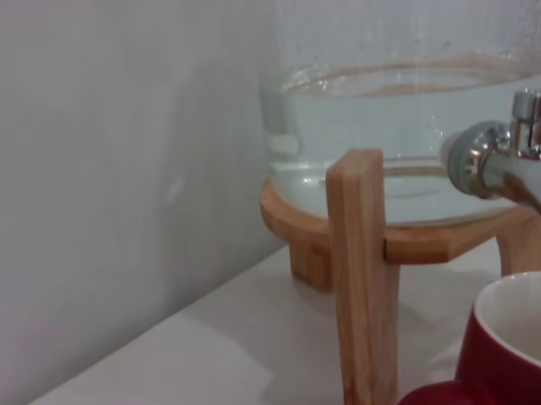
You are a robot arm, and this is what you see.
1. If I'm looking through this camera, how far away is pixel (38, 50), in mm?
279mm
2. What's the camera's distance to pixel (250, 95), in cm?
39.7cm
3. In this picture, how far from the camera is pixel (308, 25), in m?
0.270m
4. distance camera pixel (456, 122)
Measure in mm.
221mm
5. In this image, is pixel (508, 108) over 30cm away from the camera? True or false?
false
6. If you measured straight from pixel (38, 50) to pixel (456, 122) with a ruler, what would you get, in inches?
8.3in
